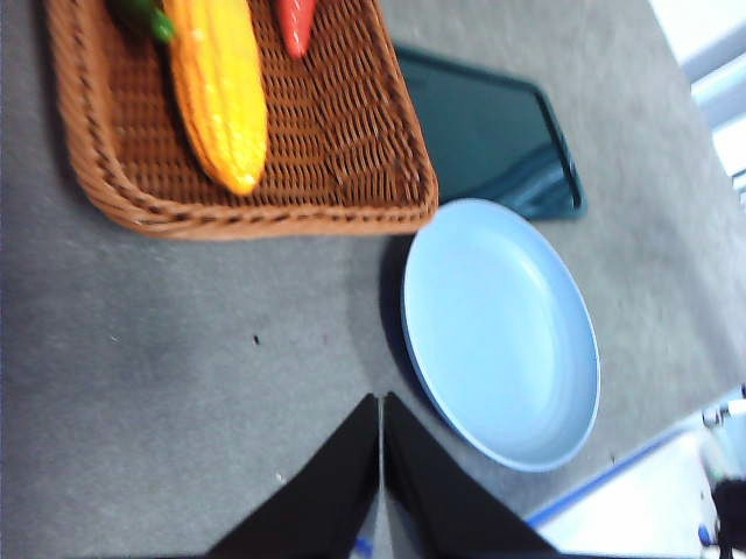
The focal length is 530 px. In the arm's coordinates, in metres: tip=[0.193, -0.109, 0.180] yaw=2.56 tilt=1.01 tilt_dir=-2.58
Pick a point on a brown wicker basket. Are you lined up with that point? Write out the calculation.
Brown wicker basket: pixel (339, 153)
Going straight down, the gripper lands at: (182, 496)
Error right in the image ≈ 0.055 m
Error up in the image ≈ 0.213 m
Image right, in the arm's axes = (cos(yaw), sin(yaw)) = (cos(2.56), sin(2.56)) = (-0.836, 0.549)
Image up, in the arm's axes = (-sin(yaw), cos(yaw)) = (-0.549, -0.836)
Move = error right · image right + error up · image up = 0.055 · (-0.836, 0.549) + 0.213 · (-0.549, -0.836) = (-0.163, -0.148) m
Target = tip + move = (0.193, -0.109) + (-0.163, -0.148) = (0.030, -0.257) m
Length of the move = √((-0.163)² + (-0.148)²) = 0.220 m
Lined up (within 0.02 m)? 0.220 ≥ 0.02, so no
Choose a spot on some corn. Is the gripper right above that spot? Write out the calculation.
Corn: pixel (218, 87)
Going straight down, the gripper lands at: (182, 496)
Error right in the image ≈ -0.035 m, after correcting for the viewing angle (in raw pixels, the point is right of the landing spot)
Error up in the image ≈ 0.183 m
Image right, in the arm's axes = (cos(yaw), sin(yaw)) = (cos(2.56), sin(2.56)) = (-0.836, 0.549)
Image up, in the arm's axes = (-sin(yaw), cos(yaw)) = (-0.549, -0.836)
Move = error right · image right + error up · image up = -0.035 · (-0.836, 0.549) + 0.183 · (-0.549, -0.836) = (-0.071, -0.172) m
Target = tip + move = (0.193, -0.109) + (-0.071, -0.172) = (0.122, -0.281) m
Length of the move = √((-0.071)² + (-0.172)²) = 0.186 m
Lined up (within 0.02 m)? 0.186 ≥ 0.02, so no
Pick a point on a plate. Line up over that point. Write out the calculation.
Plate: pixel (501, 332)
Going straight down, the gripper lands at: (182, 496)
Error right in the image ≈ 0.222 m
Error up in the image ≈ 0.136 m
Image right, in the arm's axes = (cos(yaw), sin(yaw)) = (cos(2.56), sin(2.56)) = (-0.836, 0.549)
Image up, in the arm's axes = (-sin(yaw), cos(yaw)) = (-0.549, -0.836)
Move = error right · image right + error up · image up = 0.222 · (-0.836, 0.549) + 0.136 · (-0.549, -0.836) = (-0.260, 0.008) m
Target = tip + move = (0.193, -0.109) + (-0.260, 0.008) = (-0.067, -0.101) m
Length of the move = √((-0.260)² + 0.008²) = 0.260 m
Lined up already (within 0.02 m)? 0.260 ≥ 0.02, so no
